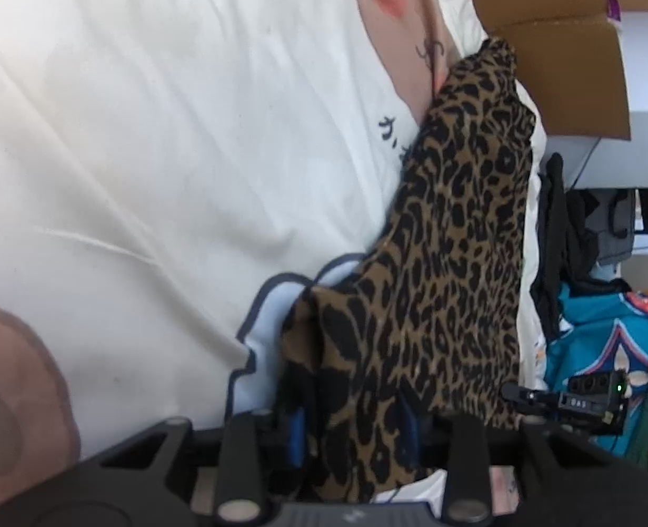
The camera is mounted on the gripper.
The estimated depth of the surface at (x=388, y=70) from the camera is 9.0 in.
In camera coordinates, the surface at (x=163, y=176) has a depth of 4.4 in.
Comparing the surface at (x=631, y=85) and the surface at (x=102, y=110), the smaller distance from the camera belongs to the surface at (x=102, y=110).
